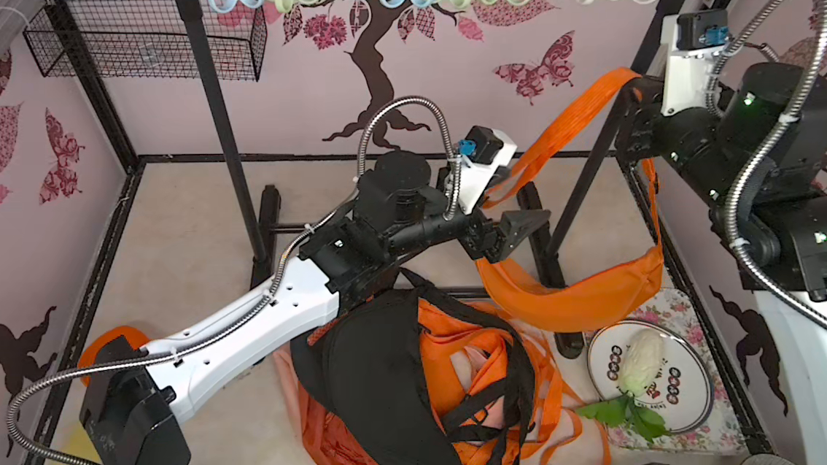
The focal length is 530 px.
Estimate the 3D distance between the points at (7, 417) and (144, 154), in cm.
93.5
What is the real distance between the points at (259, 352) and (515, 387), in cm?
52.5
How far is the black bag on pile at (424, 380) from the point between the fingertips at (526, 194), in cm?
33.7
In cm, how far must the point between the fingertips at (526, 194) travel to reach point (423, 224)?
15.6
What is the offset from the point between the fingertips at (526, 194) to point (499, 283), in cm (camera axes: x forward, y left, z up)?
14.7, -0.5, -13.1
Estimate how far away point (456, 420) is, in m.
0.80
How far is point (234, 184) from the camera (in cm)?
84.3
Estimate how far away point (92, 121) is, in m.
1.11
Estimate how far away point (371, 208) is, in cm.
52.4
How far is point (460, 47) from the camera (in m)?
1.07
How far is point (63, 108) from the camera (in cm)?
95.0
